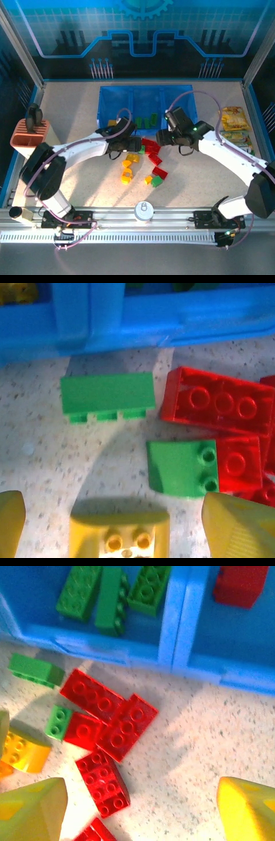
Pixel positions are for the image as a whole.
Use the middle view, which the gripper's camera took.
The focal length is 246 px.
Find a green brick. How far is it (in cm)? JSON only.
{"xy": [106, 395], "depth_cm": 12.3}
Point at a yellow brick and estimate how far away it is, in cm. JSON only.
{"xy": [119, 538], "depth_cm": 13.1}
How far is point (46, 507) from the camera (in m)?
0.147
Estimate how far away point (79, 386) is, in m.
0.121
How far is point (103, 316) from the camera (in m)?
0.093
